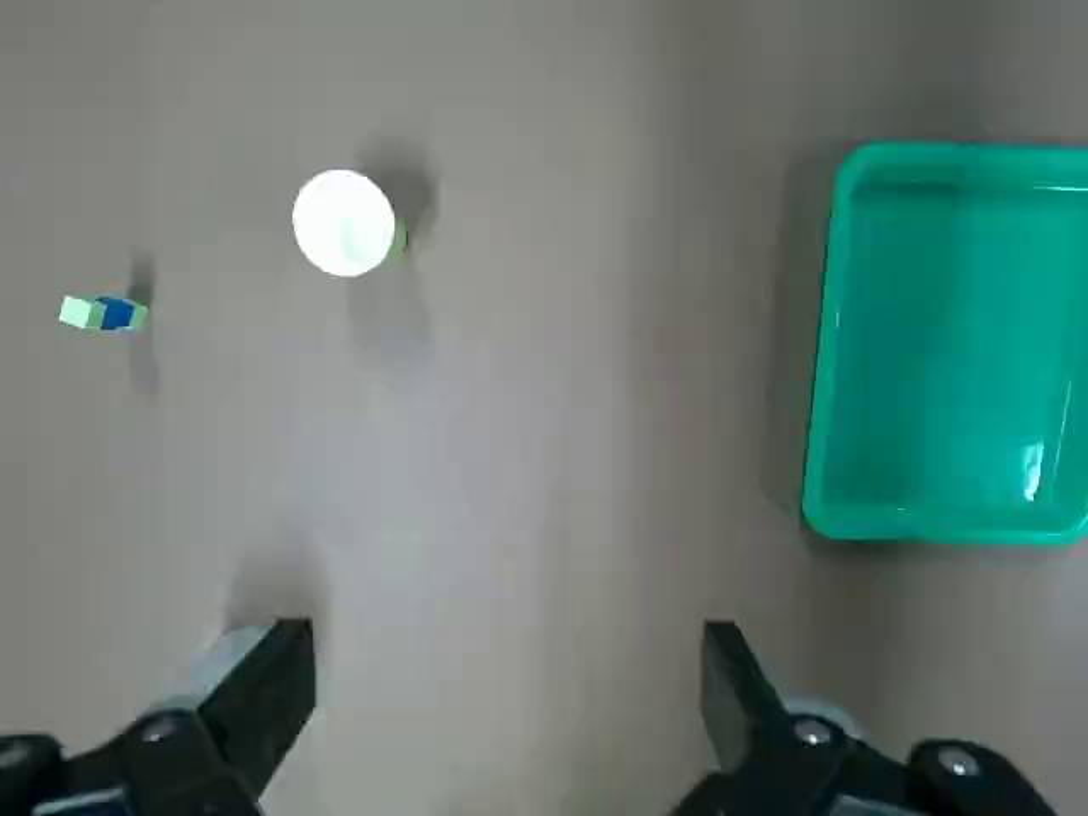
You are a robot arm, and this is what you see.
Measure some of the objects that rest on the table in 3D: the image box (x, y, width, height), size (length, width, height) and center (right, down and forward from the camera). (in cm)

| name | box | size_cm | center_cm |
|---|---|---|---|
| green and blue block | [58, 296, 90, 36] | [2.5, 2.5, 7.5] | [-36.2, -7.8, 54.8] |

